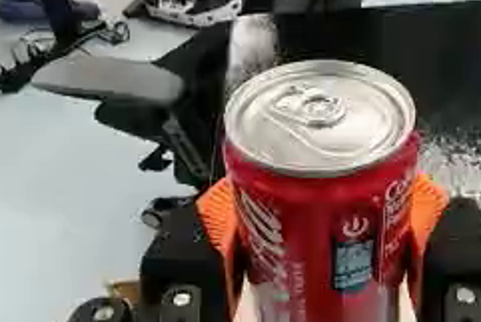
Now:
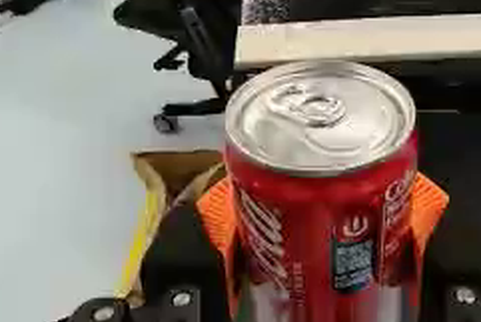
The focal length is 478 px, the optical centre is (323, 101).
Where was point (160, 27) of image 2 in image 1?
[144, 133]
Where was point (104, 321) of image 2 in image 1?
on the gripper
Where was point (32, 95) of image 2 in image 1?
[16, 184]
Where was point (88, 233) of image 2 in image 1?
out of view
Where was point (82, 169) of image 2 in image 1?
[64, 273]
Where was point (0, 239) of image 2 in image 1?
out of view
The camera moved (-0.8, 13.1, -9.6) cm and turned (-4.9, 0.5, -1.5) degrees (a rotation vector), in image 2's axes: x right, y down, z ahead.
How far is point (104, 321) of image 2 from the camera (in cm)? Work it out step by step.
Match in image 1: it moves with the camera, so can't triangulate
Depth by eye ≈ 11.9 cm
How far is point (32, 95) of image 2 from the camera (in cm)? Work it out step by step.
Match in image 1: (16, 184)
Lens distortion: small
With the camera's turn undone = (16, 184) rotated by (4.9, -0.5, 1.5) degrees = (12, 135)
Shift in y = 135 - 95 = 40 px
Pixels from centre = 135 - 101 = 34 px
Depth = (focal length · move down - pixels from centre · move ahead) / shift = (478 · 13.1 - 34 · (-9.6)) / 40 = (6261.8 - (-326.4)) / 40 = 6588.2 / 40 = 164.7 cm
